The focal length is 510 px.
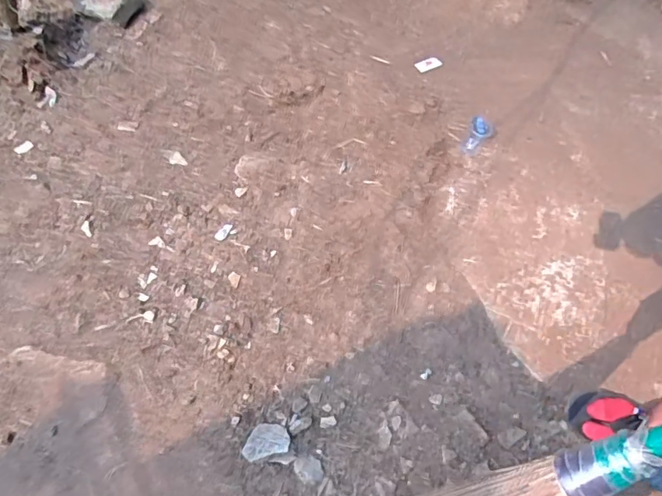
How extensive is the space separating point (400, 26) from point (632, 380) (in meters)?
1.195

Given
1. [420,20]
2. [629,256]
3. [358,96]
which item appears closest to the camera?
[629,256]

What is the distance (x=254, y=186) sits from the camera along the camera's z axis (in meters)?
1.286

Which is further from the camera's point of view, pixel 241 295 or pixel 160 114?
pixel 160 114

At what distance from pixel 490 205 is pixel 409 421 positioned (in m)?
0.578

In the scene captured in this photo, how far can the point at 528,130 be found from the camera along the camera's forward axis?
4.551 ft

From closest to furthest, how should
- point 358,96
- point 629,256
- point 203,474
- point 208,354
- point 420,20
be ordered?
1. point 203,474
2. point 208,354
3. point 629,256
4. point 358,96
5. point 420,20

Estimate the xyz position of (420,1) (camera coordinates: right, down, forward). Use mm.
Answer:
(294, -807, 1652)

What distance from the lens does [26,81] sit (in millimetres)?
1506

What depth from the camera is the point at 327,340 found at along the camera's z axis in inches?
43.62

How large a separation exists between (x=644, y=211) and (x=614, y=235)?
126 millimetres

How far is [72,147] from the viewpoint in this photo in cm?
139.8

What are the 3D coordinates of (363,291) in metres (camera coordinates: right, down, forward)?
(0.075, 0.097, 1.146)

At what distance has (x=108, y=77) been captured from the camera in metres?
1.527

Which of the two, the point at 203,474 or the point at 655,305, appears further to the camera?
the point at 655,305

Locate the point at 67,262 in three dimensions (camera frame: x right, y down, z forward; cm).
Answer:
(-59.6, 3.3, 121.6)

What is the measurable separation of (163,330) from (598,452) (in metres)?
0.866

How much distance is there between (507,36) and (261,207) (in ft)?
3.178

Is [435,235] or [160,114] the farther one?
[160,114]

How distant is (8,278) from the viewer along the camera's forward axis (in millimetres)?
1191

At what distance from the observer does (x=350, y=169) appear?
1308 mm

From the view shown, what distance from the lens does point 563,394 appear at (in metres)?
1.029

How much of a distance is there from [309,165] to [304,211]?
0.460 feet
